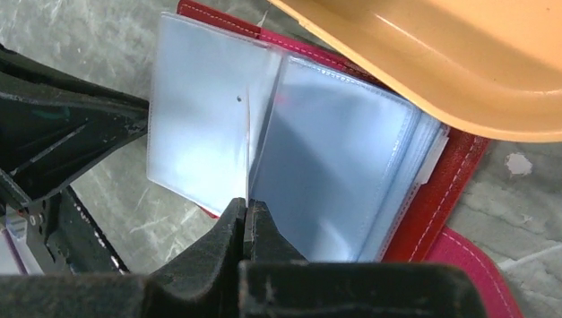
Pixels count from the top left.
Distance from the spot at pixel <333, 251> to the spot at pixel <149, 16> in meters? ~0.170 m.
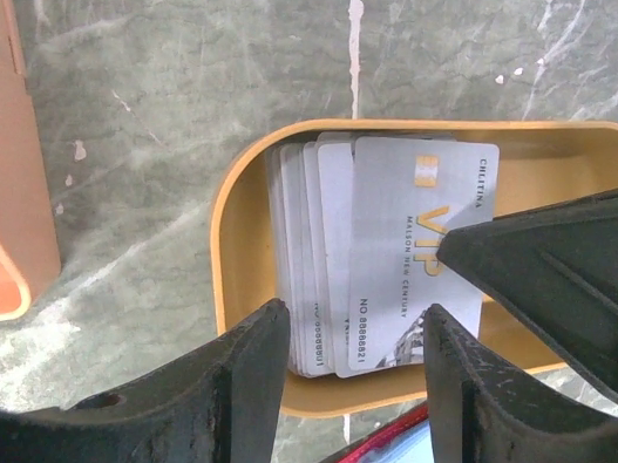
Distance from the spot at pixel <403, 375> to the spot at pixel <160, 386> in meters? ~0.128 m.
